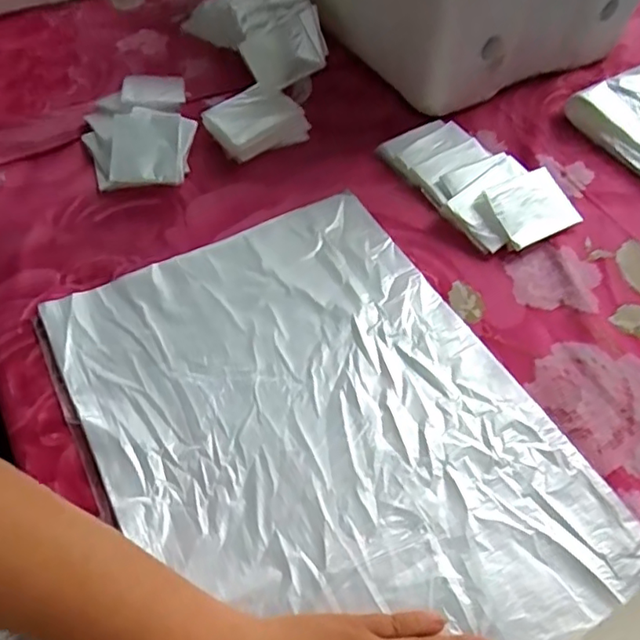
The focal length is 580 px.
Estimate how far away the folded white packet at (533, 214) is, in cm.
53.0
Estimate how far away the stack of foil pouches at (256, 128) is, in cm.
59.8
